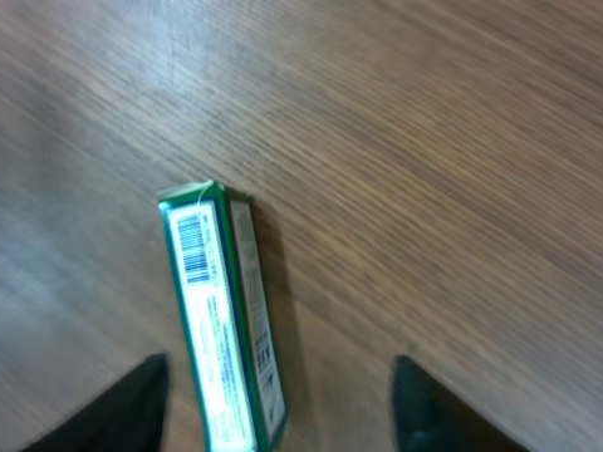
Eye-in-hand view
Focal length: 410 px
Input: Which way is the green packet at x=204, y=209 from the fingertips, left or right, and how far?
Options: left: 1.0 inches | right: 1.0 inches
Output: left: 1.0 inches
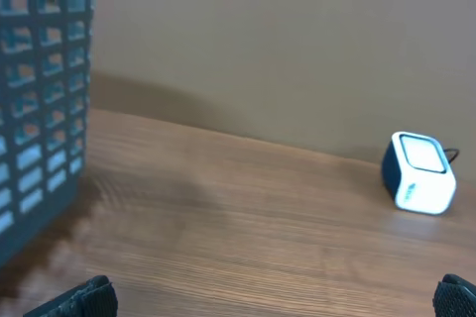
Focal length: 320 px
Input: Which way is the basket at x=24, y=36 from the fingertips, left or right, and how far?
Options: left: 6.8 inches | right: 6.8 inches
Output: left: 6.8 inches
